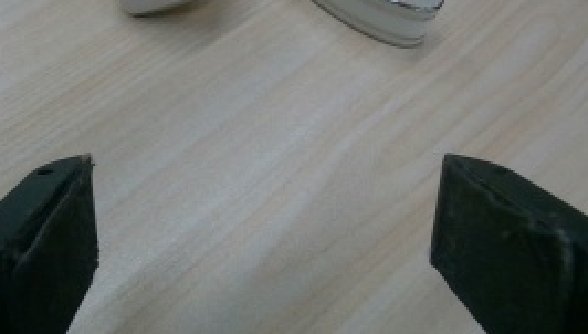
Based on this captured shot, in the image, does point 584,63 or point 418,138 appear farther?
point 584,63

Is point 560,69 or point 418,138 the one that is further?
point 560,69

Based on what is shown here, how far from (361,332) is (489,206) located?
0.178ft

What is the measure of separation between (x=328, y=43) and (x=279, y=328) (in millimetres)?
98

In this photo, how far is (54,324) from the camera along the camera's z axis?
0.071m

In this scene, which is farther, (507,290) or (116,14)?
(116,14)

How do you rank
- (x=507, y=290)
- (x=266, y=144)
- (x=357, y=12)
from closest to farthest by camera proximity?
(x=507, y=290) → (x=266, y=144) → (x=357, y=12)

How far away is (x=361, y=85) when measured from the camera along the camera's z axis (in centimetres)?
16.3

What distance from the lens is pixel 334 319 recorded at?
123mm

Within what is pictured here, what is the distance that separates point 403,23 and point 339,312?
0.099 metres

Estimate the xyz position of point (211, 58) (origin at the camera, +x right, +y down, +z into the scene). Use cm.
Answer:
(-2.8, -3.7, 15.8)

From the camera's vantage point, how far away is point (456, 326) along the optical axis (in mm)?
129

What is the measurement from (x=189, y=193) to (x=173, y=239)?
0.047 ft

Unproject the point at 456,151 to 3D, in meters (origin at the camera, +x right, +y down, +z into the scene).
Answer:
(0.049, -0.005, 0.156)

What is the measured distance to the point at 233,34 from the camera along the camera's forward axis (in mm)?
165

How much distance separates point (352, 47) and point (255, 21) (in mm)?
36

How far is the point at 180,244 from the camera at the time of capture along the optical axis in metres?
0.125

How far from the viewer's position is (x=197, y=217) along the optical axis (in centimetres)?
13.0

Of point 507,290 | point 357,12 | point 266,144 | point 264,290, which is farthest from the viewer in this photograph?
point 357,12

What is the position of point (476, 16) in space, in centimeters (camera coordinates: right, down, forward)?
(6.8, -5.7, 18.9)

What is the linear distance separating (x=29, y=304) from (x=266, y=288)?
6.9 cm

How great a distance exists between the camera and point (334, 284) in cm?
12.8

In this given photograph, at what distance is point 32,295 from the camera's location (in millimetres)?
63
